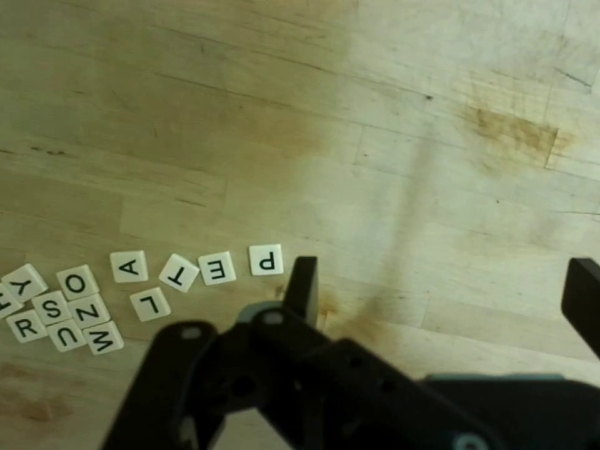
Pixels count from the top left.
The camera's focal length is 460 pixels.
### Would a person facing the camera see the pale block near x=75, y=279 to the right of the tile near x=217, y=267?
Yes

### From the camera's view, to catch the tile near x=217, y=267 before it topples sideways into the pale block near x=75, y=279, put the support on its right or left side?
Left

